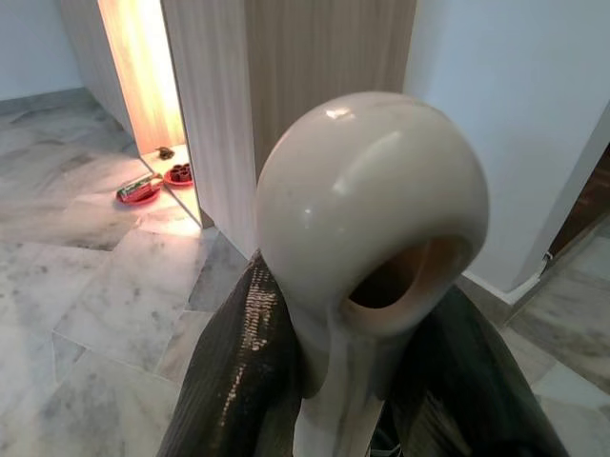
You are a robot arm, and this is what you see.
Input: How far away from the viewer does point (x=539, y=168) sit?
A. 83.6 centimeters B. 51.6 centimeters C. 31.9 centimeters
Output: A. 83.6 centimeters
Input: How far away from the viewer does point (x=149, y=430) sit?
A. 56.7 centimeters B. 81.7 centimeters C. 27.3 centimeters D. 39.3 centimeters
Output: B. 81.7 centimeters
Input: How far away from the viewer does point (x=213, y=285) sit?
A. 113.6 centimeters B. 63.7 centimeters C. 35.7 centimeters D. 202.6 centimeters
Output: A. 113.6 centimeters
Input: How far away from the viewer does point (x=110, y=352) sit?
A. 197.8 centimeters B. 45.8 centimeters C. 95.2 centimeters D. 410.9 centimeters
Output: C. 95.2 centimeters
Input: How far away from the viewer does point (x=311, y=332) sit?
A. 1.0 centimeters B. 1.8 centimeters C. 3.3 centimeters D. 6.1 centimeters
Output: D. 6.1 centimeters
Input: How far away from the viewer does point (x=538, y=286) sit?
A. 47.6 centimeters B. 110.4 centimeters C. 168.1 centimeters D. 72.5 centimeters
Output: B. 110.4 centimeters
